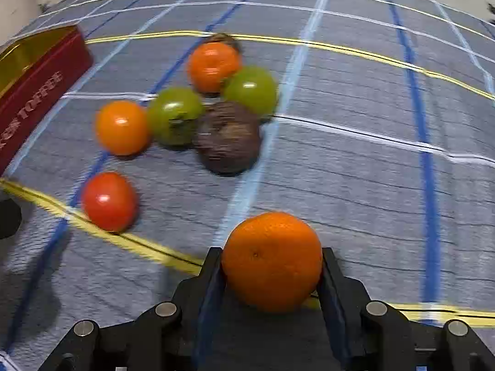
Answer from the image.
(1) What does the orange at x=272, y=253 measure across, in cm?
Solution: Roughly 3.6 cm.
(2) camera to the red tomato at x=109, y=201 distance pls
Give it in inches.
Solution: Roughly 4.8 in.
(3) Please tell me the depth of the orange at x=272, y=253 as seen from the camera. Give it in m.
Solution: Roughly 0.095 m.
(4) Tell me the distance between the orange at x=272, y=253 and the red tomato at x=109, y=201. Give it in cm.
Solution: Roughly 8.6 cm.
